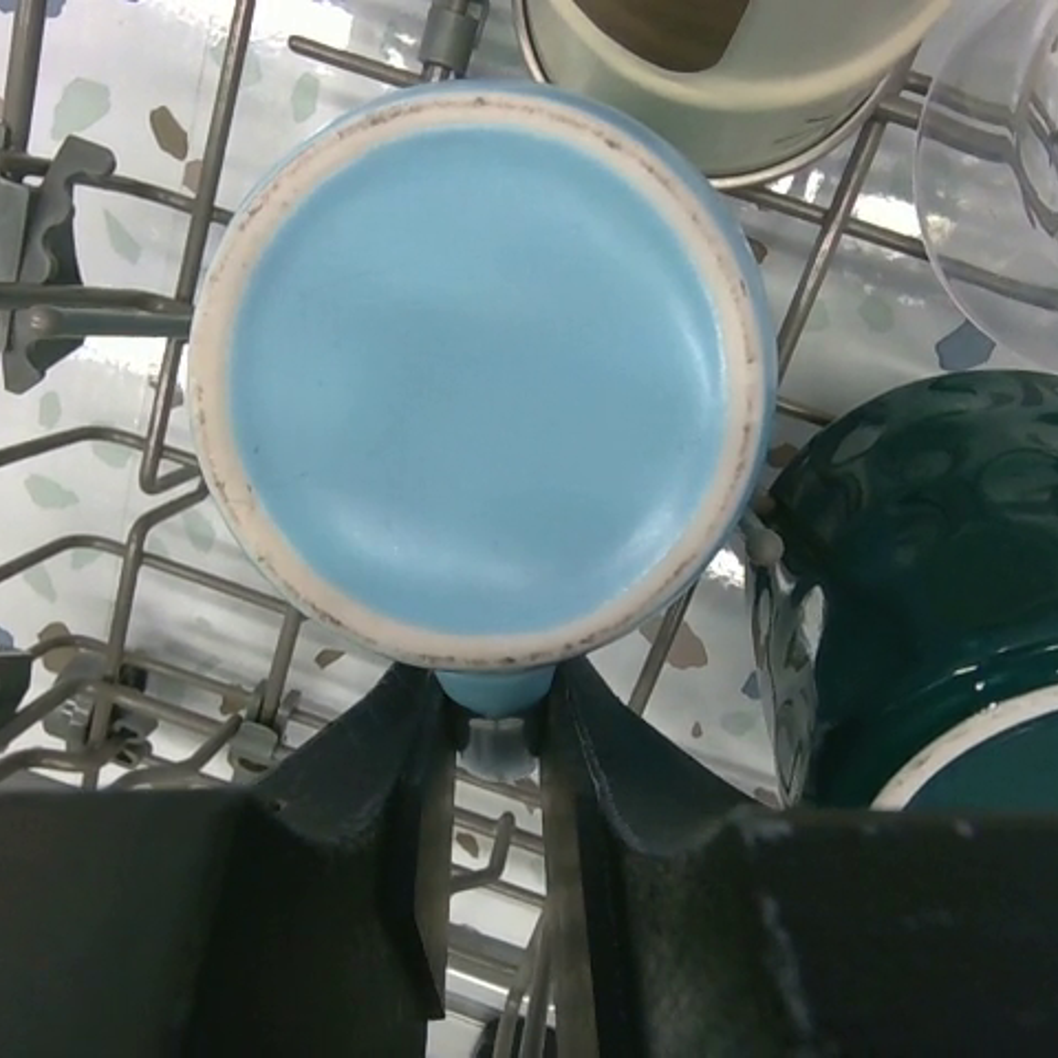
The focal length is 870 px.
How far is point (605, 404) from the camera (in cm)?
8.5
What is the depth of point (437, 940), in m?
0.091
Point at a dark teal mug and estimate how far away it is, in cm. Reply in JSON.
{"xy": [977, 596], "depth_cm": 11.4}
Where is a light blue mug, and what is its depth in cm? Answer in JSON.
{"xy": [481, 340], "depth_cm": 8.5}
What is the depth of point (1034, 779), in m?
0.110
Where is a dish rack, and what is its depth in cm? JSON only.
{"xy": [31, 314], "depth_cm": 15.9}
